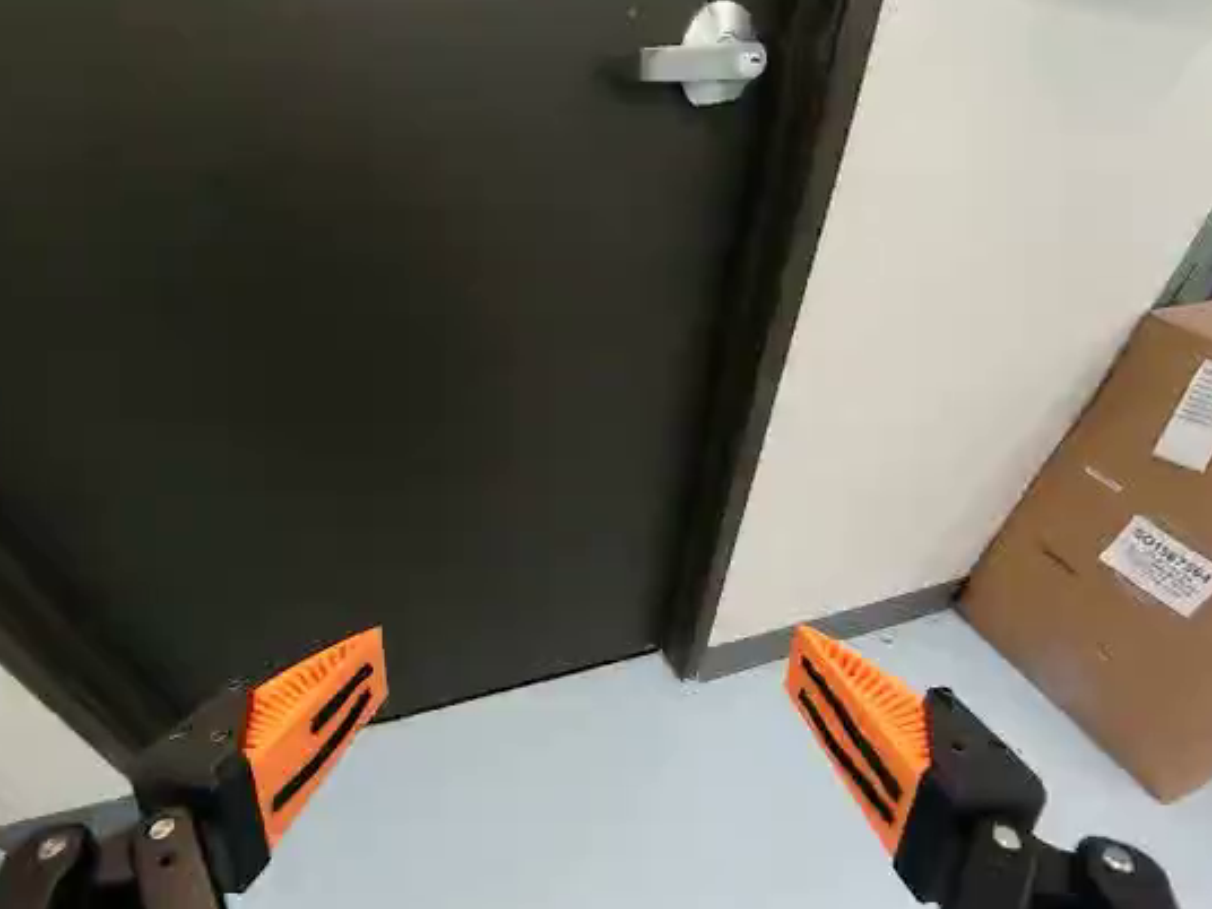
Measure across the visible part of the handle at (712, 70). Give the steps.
True size: about 7.9 cm
Edge pixels: (684, 32), (735, 101)
Size in pixels = sqrt((735 - 684)^2 + (101 - 32)^2) = 86 px
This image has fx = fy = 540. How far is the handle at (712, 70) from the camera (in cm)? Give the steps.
Distance = focal length * true size / size in pixels = 540 * 7.9 / 86 = 49.6 cm
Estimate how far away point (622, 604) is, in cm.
103.5
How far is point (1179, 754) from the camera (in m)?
0.86
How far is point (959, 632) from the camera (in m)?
1.21
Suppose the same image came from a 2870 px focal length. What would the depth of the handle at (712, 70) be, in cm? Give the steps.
Distance = focal length * true size / size in pixels = 2870 * 7.9 / 86 = 263.6 cm
